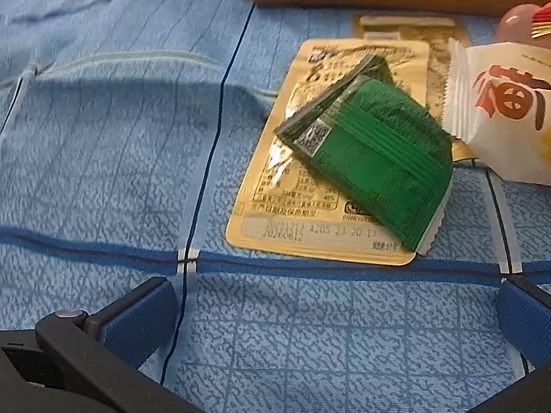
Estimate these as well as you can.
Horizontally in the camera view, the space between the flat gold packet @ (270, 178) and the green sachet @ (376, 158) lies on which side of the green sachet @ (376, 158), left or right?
Left
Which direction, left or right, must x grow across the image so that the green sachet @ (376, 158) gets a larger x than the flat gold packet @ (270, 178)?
Right
